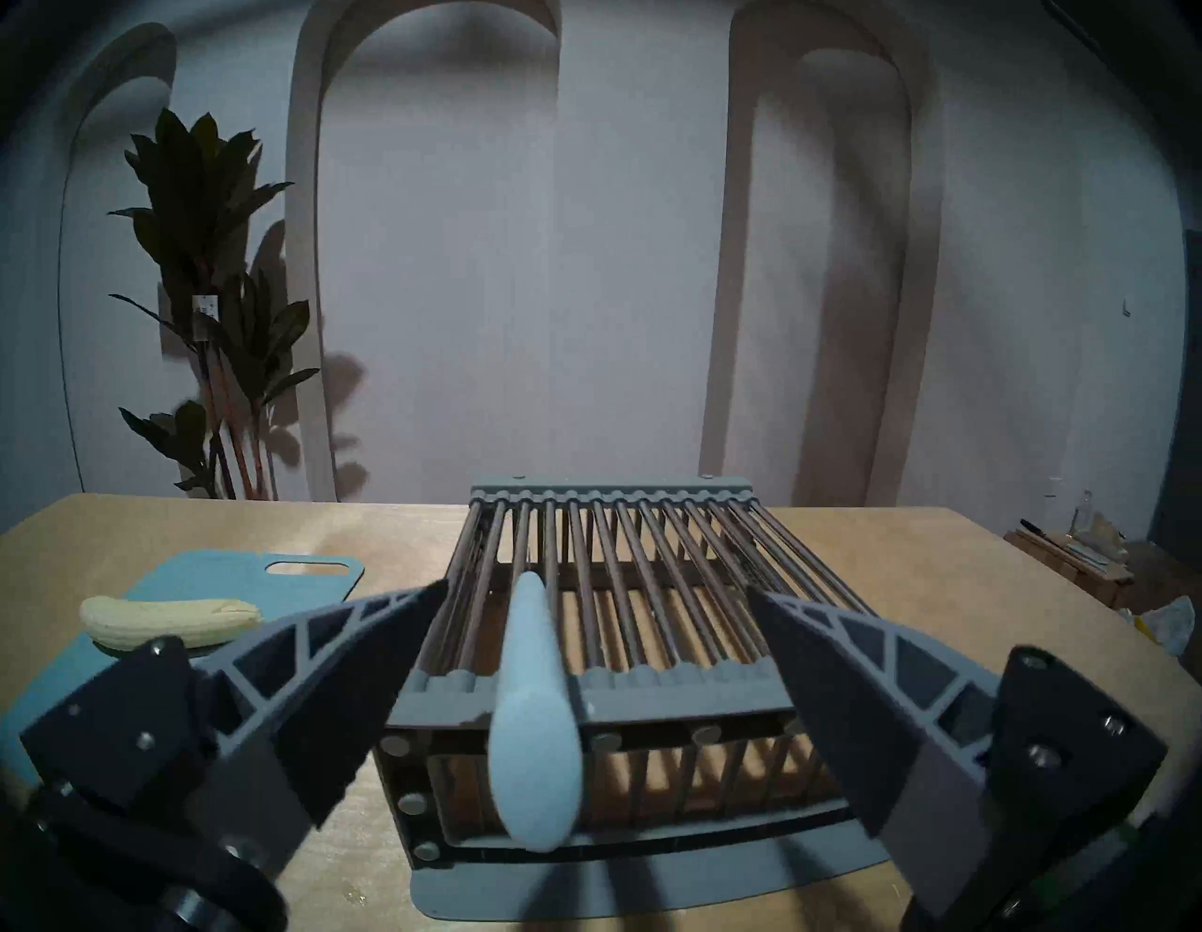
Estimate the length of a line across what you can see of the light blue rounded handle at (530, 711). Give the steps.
Real size ≈ 1.7 cm
Edges: (493, 711), (573, 711)
Apparent size = 573 - 493 = 80 px
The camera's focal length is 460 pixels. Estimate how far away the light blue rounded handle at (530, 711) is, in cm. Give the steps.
Distance = focal length * real size / apparent size = 460 * 1.7 / 80 = 9.8 cm
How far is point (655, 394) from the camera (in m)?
1.439
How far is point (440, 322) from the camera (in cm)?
150.6
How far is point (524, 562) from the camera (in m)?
0.240
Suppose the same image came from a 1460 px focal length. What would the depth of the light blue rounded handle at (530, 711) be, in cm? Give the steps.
Distance = focal length * real size / apparent size = 1460 * 1.7 / 80 = 31.0 cm
